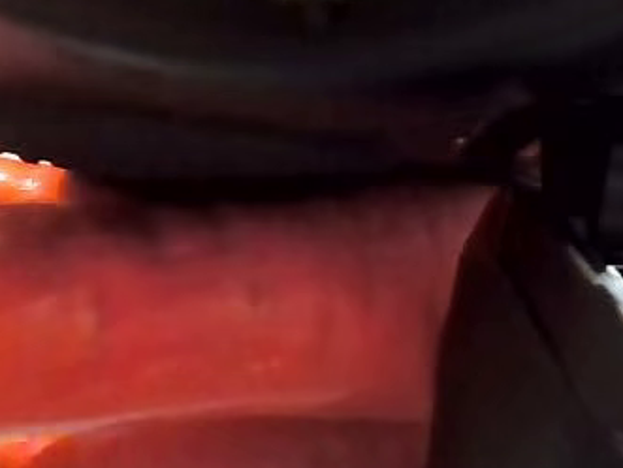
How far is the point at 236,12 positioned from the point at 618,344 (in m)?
0.04

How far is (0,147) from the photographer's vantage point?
68mm

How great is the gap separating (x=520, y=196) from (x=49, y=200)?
55mm

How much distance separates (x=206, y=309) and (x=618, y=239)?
44 millimetres

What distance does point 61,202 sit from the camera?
70mm

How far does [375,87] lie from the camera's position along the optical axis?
0.05 meters

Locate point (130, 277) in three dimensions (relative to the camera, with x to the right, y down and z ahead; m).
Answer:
(-0.021, 0.005, 0.066)

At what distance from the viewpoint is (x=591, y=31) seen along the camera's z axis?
0.05 meters

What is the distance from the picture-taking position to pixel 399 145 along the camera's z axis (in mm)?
62

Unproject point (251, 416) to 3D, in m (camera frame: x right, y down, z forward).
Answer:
(-0.008, 0.025, 0.076)

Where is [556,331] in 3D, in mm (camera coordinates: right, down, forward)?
(22, 9, 50)

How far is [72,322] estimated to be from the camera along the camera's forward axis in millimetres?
65

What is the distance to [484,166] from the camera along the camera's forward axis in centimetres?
6.5

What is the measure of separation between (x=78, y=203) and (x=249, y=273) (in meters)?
0.02

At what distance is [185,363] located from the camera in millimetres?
67

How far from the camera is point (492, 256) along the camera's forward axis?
0.201ft
